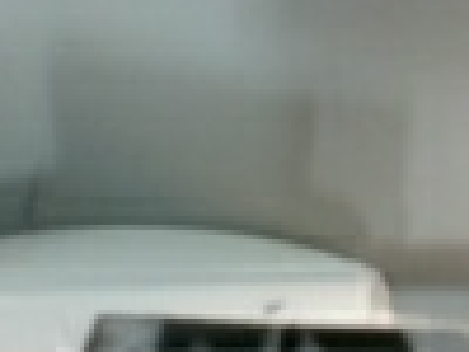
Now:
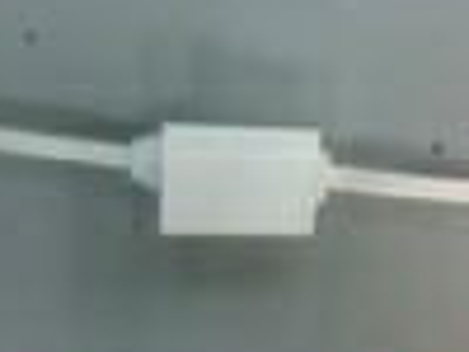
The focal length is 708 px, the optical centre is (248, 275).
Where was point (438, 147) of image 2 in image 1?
out of view
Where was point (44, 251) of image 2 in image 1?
out of view
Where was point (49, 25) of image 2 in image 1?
out of view
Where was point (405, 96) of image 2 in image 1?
out of view
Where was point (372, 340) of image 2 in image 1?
out of view
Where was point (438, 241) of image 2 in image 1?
out of view
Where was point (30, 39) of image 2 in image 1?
out of view
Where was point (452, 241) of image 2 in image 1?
out of view
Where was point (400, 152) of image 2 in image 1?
out of view
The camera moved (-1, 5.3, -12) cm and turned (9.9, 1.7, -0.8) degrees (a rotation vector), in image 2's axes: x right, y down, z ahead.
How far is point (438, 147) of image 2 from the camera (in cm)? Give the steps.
In image 1: out of view, so can't triangulate
Depth ≈ 21.4 cm
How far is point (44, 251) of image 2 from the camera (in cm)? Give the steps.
In image 1: out of view, so can't triangulate
Depth ≈ 23.0 cm
